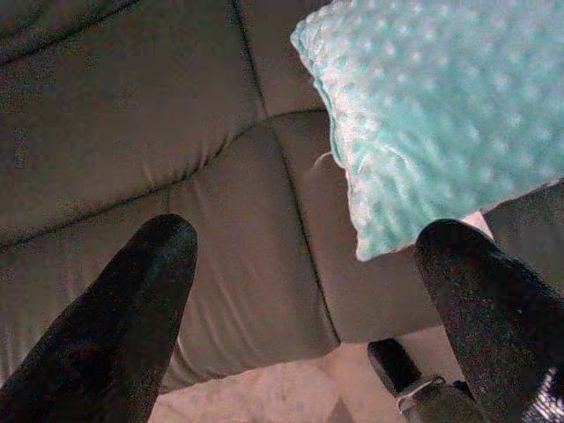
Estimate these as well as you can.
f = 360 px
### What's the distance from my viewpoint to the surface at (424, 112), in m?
0.225 m

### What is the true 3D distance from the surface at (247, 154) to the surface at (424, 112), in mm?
201 mm

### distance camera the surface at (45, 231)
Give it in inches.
17.1 in

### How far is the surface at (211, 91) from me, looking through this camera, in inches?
16.3 in

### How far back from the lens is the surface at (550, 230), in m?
0.280 m

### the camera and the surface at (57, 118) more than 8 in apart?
yes

